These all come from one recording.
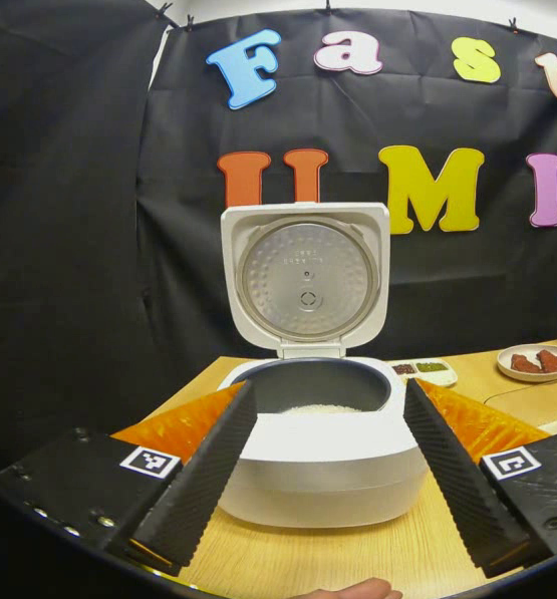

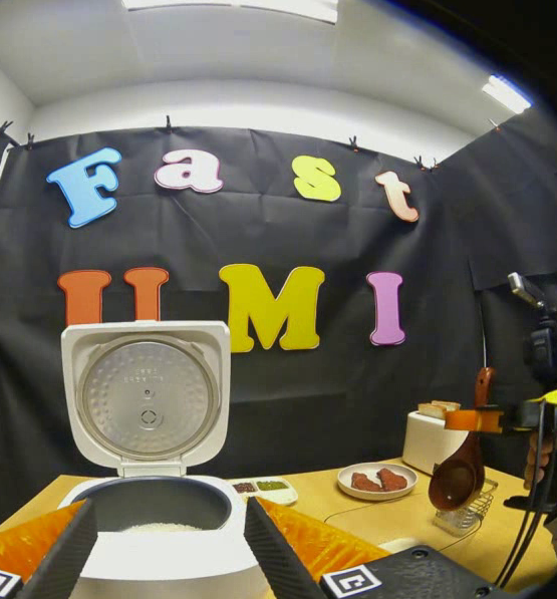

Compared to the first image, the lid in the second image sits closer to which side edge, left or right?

left

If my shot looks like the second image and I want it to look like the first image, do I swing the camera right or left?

left

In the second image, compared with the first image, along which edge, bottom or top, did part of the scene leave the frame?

bottom

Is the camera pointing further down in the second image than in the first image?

no

